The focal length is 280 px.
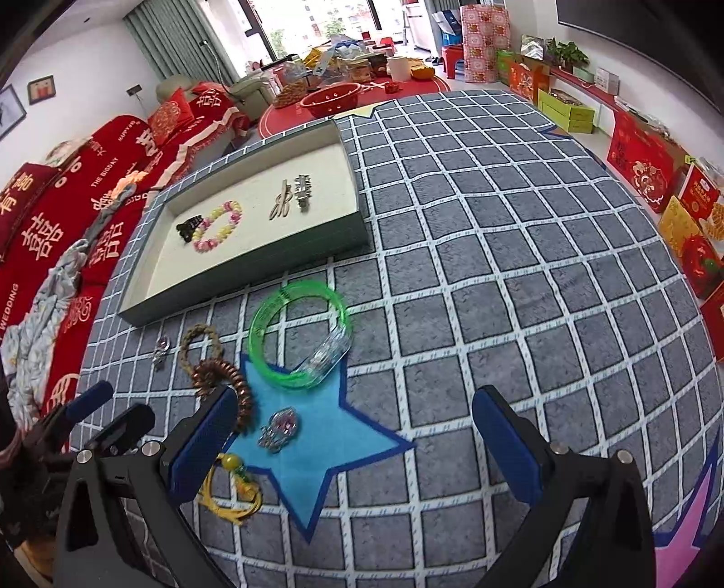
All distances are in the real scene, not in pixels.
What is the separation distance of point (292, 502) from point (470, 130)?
1.338ft

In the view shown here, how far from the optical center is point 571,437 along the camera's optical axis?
0.358 feet

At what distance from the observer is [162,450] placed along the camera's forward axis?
5.8cm

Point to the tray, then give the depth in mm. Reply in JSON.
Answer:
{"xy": [252, 261], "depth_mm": 208}

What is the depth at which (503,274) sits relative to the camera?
17.5cm

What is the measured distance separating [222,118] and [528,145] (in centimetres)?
209.7

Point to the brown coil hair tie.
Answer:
[221,376]

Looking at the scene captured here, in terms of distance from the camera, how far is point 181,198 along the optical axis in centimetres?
34.4

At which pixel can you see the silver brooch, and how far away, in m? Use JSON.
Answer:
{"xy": [279, 429], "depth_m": 0.147}

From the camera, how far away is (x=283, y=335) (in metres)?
0.193

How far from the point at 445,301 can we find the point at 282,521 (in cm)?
17.6

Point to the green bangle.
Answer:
(300, 333)

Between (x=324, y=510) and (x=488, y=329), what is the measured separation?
5.75 inches

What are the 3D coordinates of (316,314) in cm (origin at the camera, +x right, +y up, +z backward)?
(-3.2, -1.4, -19.6)

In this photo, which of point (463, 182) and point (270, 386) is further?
point (463, 182)

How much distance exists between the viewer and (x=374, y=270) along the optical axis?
20.4cm

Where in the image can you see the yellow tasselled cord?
(230, 489)

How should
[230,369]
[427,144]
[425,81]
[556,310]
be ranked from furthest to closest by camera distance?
1. [425,81]
2. [427,144]
3. [230,369]
4. [556,310]

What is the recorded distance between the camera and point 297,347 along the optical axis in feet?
0.609

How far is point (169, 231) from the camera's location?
343 millimetres

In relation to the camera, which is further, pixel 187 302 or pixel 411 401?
pixel 187 302

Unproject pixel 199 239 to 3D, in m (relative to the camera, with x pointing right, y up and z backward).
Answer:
(-0.193, 0.068, -0.289)
